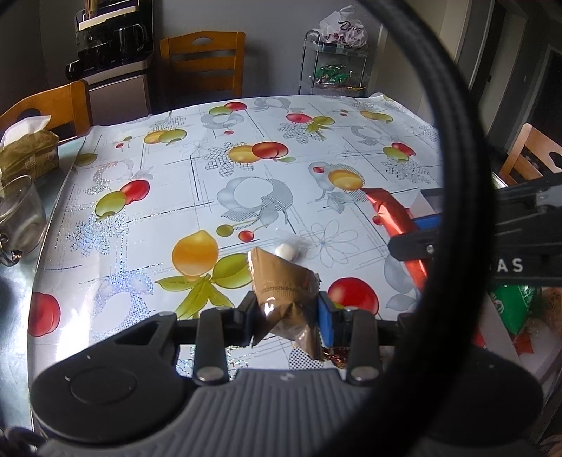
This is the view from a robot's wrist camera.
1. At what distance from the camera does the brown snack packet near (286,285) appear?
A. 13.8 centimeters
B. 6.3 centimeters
A
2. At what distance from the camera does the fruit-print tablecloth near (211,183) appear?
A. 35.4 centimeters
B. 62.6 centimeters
A
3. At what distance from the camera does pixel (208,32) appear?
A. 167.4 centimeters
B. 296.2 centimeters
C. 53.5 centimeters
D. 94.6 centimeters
D
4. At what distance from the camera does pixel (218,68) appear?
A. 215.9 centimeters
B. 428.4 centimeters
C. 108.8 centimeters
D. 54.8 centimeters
C
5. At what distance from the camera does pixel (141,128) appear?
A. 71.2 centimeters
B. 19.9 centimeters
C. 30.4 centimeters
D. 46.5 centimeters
D
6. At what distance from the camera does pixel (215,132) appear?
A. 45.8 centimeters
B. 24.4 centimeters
A
